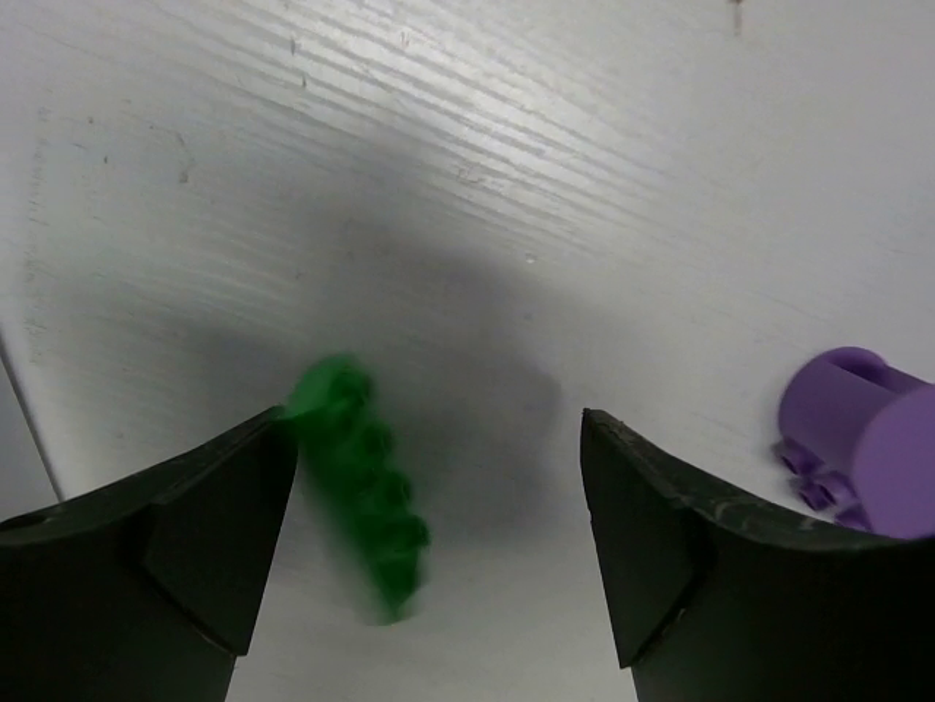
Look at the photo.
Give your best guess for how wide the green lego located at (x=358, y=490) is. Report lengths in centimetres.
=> 2.2cm
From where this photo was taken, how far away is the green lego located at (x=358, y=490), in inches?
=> 5.7in
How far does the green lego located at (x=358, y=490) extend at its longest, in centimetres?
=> 6.8cm
